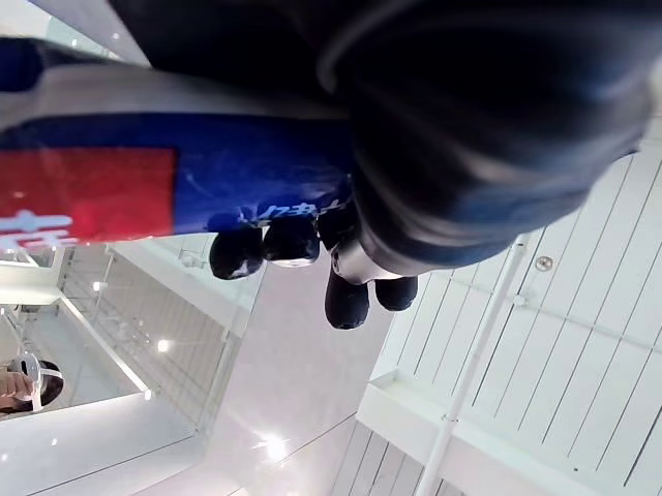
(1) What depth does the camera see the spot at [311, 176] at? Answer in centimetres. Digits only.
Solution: 8.9
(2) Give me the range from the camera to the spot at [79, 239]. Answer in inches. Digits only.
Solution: 3.0
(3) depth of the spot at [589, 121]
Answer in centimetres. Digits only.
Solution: 4.8
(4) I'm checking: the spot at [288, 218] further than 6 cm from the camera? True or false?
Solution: True
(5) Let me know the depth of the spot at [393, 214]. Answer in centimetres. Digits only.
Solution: 7.3
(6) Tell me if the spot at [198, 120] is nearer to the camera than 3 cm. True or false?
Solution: False
